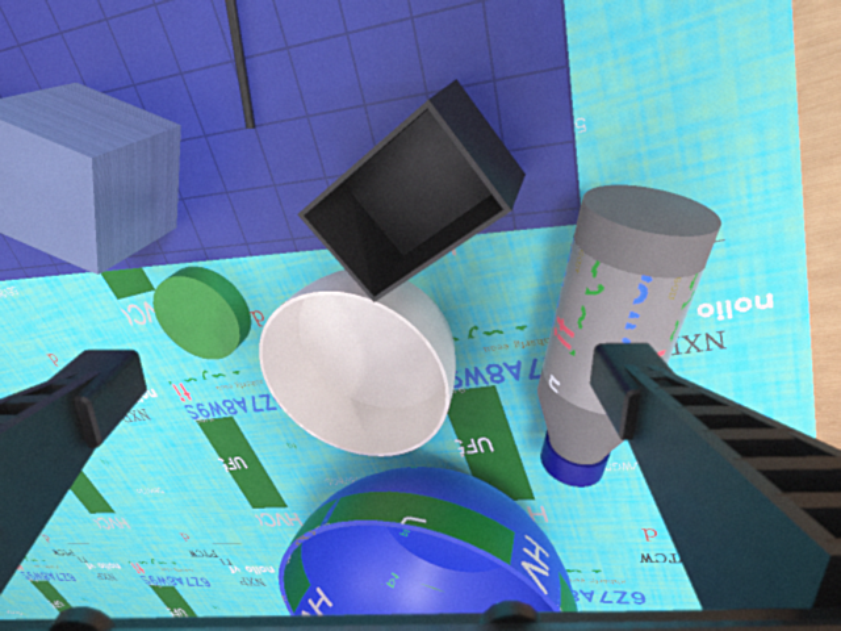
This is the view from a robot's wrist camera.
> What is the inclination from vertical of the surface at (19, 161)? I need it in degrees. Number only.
90
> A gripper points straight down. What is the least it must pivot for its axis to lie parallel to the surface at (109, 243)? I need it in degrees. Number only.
0
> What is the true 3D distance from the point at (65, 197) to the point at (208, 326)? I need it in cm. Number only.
9.7
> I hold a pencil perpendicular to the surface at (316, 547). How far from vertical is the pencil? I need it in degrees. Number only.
69
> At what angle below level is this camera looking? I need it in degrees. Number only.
55
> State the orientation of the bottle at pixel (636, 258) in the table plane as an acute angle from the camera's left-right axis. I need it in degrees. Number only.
86
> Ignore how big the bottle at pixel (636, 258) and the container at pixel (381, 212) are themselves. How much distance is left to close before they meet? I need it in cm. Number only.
2.3
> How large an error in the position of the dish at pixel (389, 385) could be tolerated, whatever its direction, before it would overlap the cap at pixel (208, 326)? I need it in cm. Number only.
2.6
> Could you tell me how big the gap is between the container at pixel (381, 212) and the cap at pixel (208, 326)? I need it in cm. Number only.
9.1
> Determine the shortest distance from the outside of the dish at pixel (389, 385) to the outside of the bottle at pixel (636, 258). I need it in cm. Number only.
3.9
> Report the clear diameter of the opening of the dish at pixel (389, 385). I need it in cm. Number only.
9.2
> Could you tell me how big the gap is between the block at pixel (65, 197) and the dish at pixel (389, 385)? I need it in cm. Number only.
7.1
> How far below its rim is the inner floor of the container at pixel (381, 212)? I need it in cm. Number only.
4.0
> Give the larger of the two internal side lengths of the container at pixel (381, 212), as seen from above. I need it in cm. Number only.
6.5
